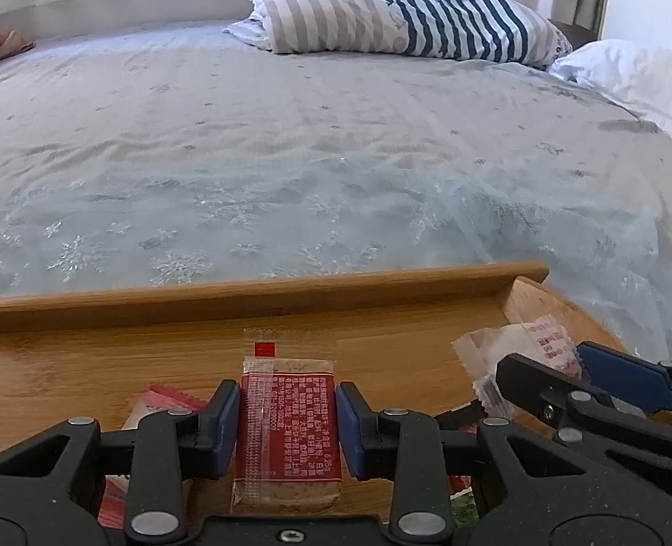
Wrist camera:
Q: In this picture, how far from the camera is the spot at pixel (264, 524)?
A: Roughly 6.0 centimeters.
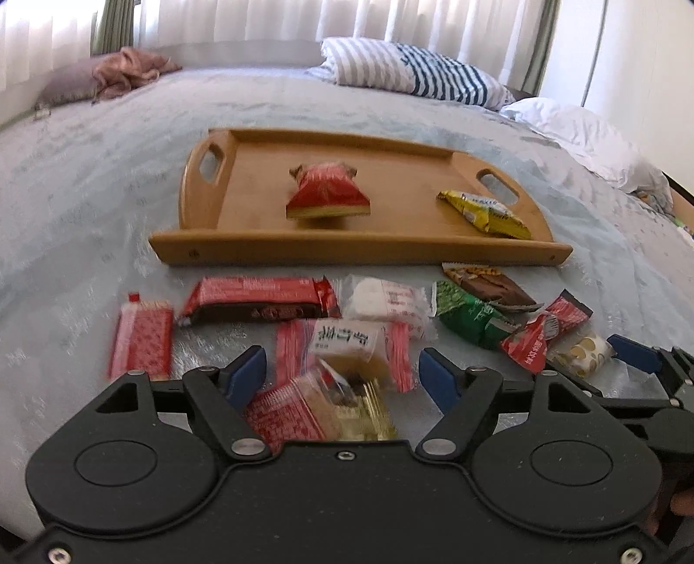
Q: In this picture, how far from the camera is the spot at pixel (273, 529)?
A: Roughly 3.9 centimeters.
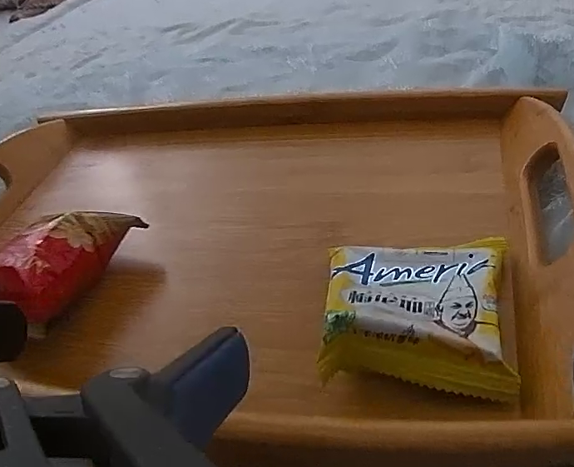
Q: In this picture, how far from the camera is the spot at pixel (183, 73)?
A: Roughly 53.4 centimeters.
